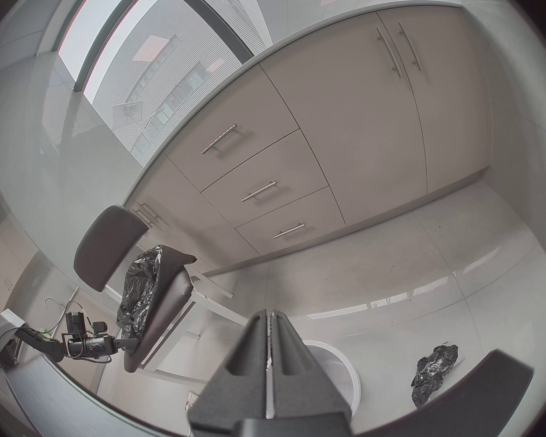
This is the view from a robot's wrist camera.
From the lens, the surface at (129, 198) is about 68 centimeters away.
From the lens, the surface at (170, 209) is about 70 centimeters away.
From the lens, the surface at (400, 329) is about 38 centimeters away.
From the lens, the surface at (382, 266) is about 57 centimeters away.
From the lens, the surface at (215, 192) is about 63 centimeters away.
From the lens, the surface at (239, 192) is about 62 centimeters away.
